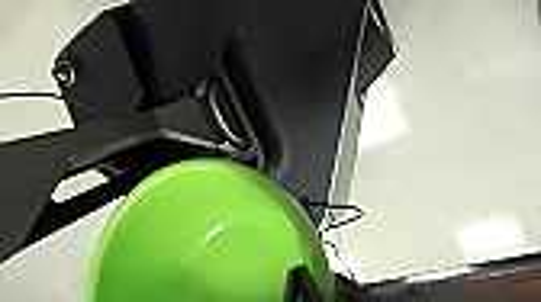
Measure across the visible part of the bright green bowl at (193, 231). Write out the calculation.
Physical span ≈ 12.6 cm
Edges: (104, 231), (313, 231)
Span in pixels = 313 - 104 = 209 px
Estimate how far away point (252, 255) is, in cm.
18.6
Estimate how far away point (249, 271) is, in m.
0.184
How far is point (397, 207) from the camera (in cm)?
74.8
